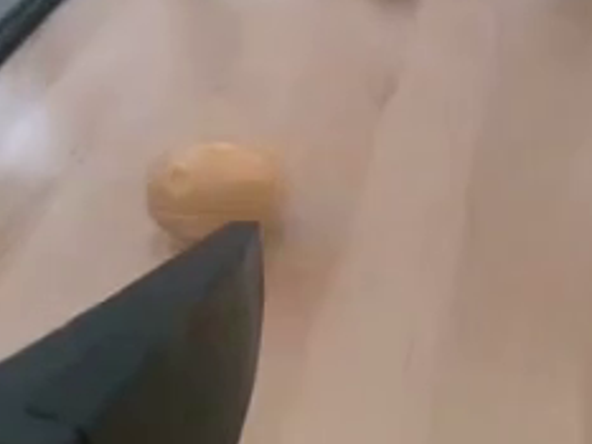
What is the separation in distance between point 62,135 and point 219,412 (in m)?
0.360

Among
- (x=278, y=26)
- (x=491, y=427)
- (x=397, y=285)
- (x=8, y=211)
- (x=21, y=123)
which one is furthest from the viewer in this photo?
(x=278, y=26)

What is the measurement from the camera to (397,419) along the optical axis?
0.275 m

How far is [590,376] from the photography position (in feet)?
0.893

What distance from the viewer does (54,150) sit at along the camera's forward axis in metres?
0.422

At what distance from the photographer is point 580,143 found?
0.356 meters

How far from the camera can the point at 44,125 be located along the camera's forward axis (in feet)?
1.439

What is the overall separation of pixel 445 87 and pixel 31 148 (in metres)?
0.209

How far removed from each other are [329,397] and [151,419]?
0.218m

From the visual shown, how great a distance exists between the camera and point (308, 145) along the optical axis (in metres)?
0.389

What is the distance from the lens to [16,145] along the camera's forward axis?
1.409 ft

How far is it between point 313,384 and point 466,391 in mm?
52

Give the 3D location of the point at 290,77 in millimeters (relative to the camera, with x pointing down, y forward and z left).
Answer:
(-77, 434, 2)

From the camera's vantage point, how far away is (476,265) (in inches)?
12.46

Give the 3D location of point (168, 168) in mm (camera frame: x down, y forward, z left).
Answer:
(-22, 339, 50)

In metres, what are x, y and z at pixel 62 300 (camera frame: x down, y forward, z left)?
(0.030, 0.344, 0.092)

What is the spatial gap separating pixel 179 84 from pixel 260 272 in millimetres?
351

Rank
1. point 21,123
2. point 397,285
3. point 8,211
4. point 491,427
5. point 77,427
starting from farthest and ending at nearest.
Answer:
point 21,123, point 8,211, point 397,285, point 491,427, point 77,427

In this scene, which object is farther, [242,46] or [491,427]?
[242,46]

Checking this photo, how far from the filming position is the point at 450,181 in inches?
13.88

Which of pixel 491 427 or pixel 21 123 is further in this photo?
pixel 21 123

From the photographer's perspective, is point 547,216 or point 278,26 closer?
point 547,216

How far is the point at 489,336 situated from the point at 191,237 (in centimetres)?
12.6
